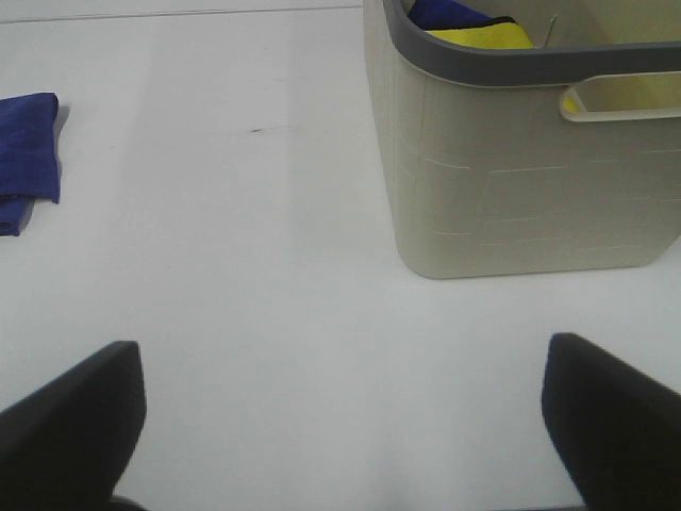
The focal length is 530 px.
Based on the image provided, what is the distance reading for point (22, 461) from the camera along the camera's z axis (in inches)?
3.00

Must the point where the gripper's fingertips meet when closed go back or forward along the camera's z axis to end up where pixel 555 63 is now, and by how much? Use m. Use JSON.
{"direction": "forward", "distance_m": 0.138}

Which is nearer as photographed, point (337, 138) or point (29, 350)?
point (29, 350)

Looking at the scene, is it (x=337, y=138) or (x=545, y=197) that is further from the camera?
(x=337, y=138)

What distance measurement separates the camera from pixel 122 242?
46.1 centimetres

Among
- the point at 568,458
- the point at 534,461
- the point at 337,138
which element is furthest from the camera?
the point at 337,138

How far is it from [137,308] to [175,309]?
0.096 ft

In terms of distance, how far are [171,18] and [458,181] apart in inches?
20.39

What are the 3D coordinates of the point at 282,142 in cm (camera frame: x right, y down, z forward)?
(-5.9, -9.6, 53.9)

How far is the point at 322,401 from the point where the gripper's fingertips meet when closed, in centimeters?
26.4

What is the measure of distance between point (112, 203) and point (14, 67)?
273mm

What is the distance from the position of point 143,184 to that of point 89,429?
0.440 m

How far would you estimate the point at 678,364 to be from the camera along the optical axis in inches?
15.18

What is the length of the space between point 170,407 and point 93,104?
366 millimetres

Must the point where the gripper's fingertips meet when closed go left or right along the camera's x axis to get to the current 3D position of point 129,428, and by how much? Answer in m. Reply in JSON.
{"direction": "left", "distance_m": 0.044}

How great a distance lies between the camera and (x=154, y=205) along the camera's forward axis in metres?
0.487

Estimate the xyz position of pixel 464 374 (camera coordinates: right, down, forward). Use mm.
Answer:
(88, 98, 382)

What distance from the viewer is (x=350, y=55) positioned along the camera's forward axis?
63.1cm

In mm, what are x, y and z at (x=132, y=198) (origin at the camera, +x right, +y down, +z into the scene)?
(-192, -36, 492)

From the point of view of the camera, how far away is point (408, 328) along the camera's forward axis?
40.5cm

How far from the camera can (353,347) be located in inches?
15.58

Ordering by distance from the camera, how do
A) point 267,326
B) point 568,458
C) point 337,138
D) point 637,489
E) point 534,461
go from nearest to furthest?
point 637,489 → point 568,458 → point 534,461 → point 267,326 → point 337,138

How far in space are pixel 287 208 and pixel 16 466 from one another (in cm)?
41.3

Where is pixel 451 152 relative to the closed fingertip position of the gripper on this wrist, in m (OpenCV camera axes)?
(0.065, -0.081, 0.193)

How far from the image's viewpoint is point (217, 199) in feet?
1.612

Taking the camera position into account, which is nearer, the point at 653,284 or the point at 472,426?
the point at 472,426

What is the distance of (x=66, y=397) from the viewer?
0.297ft
